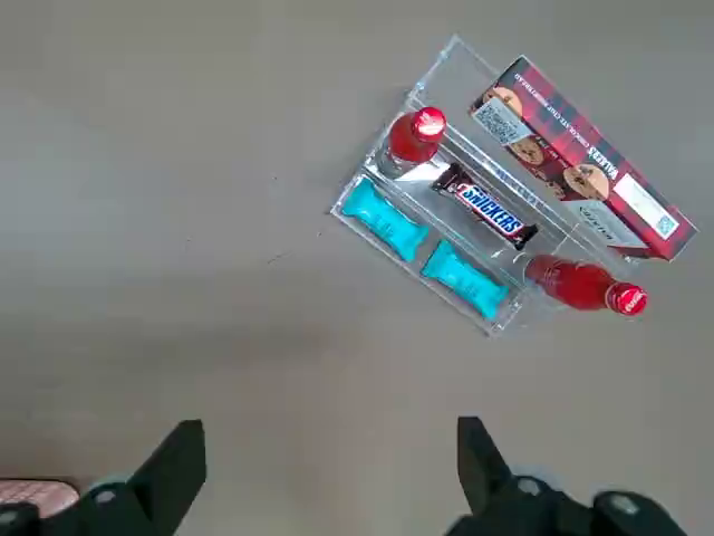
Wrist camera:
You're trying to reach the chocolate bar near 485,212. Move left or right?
right
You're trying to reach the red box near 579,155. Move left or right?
right
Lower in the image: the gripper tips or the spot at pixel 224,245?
the gripper tips
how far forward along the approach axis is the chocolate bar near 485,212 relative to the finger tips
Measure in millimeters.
approximately 392 mm
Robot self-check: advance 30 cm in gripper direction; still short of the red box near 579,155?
no
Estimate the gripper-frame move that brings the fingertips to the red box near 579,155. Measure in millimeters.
210 mm right, 131 mm up, 255 mm forward
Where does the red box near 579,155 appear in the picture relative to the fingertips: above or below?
above
